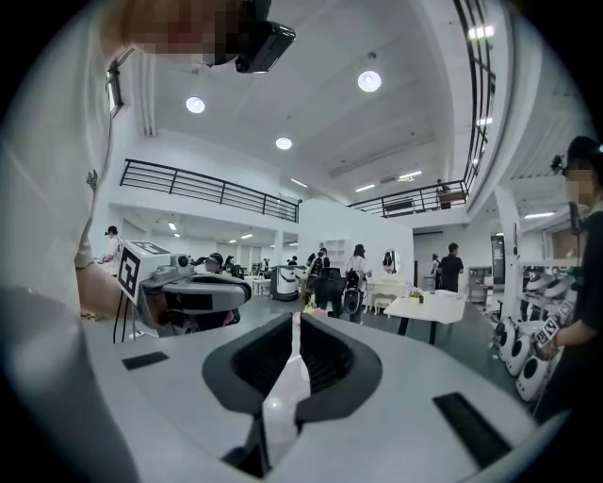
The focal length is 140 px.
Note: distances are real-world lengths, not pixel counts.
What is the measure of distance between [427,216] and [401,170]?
12.326 feet

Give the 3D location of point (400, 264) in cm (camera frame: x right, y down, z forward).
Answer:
(236.1, 50.9, 290.7)

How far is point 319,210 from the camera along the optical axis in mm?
4871

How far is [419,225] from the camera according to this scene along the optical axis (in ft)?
12.043

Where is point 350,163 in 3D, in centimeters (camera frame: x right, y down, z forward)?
(239.4, -372.1, 597.4)

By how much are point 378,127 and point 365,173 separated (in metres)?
2.625

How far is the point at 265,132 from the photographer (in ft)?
14.210

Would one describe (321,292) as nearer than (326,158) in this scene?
Yes

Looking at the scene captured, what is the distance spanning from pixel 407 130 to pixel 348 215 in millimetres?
4217

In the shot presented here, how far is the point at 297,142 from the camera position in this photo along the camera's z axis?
192.60 inches

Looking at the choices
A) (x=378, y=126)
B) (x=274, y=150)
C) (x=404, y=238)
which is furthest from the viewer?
(x=274, y=150)

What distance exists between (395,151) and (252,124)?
575.9 centimetres

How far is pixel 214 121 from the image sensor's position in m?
3.546

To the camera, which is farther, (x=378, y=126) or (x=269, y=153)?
(x=269, y=153)

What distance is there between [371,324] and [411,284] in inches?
50.16

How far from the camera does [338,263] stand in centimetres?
398.7

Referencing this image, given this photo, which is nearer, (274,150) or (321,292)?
(321,292)

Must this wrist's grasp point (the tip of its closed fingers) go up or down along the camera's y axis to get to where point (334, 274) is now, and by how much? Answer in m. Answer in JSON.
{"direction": "down", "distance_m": 0.426}

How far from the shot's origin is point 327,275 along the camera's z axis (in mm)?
2071

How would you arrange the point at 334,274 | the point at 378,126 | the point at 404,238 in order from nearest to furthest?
the point at 334,274 < the point at 404,238 < the point at 378,126

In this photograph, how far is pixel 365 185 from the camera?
736.6 centimetres

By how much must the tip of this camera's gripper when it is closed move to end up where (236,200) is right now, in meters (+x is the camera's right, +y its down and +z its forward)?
(-2.048, -1.417, 4.145)

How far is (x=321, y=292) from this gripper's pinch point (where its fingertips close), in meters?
2.127

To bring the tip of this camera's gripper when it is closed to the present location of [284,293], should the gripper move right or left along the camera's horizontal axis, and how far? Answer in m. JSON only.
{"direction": "left", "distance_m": 0.473}

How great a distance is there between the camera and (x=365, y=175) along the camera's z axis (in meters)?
6.648

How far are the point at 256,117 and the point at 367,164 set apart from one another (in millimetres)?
5132

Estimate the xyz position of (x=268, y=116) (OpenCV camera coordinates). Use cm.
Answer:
(-102.0, -416.4, 372.6)
